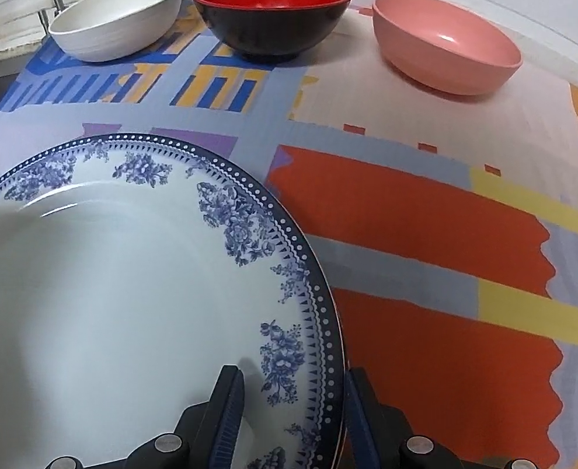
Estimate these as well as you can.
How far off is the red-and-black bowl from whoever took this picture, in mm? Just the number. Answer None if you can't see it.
200
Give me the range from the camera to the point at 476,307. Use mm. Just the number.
160
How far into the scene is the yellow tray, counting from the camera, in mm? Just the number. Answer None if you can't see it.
None
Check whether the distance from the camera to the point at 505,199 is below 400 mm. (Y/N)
Y
